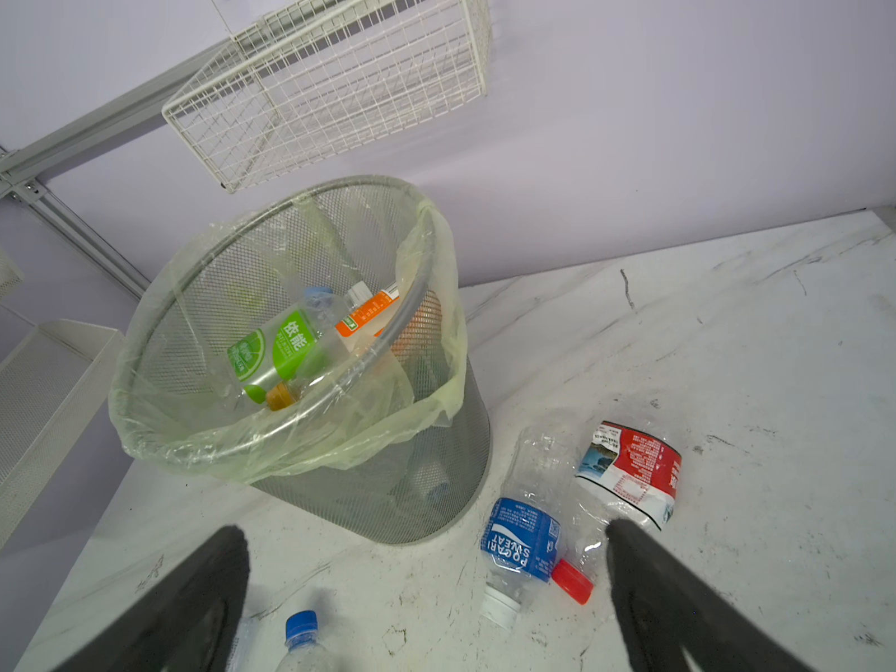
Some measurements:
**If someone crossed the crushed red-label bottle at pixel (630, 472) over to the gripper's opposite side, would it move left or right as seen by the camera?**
Left.

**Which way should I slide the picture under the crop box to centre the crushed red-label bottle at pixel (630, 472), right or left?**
Left.

